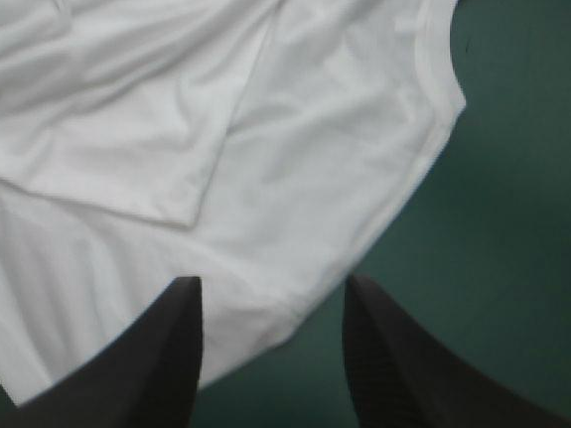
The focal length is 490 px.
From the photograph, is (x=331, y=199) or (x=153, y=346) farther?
(x=331, y=199)

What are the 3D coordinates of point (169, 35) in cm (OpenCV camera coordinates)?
(-8.5, -13.1, 35.0)

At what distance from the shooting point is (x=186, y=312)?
0.331 feet

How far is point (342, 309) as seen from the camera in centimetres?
28.5

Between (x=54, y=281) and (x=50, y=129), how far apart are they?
11.3cm

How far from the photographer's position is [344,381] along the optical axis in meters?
0.270

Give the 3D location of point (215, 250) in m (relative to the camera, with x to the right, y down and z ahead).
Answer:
(-0.043, 0.022, 0.301)

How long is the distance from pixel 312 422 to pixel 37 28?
1.096ft

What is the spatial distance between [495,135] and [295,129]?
0.131 metres

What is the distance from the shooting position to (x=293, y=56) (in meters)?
0.350

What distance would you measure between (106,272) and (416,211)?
0.193m

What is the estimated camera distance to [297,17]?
0.361m

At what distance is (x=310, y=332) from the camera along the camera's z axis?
0.281 m

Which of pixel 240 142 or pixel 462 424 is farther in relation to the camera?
pixel 240 142

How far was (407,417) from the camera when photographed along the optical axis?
0.074m

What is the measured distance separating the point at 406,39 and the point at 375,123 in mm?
79

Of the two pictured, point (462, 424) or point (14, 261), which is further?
point (14, 261)

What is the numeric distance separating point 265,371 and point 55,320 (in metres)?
0.125

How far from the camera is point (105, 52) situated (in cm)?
34.9

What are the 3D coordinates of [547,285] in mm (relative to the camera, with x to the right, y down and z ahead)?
(147, 40, 286)

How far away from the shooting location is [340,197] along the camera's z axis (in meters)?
0.314
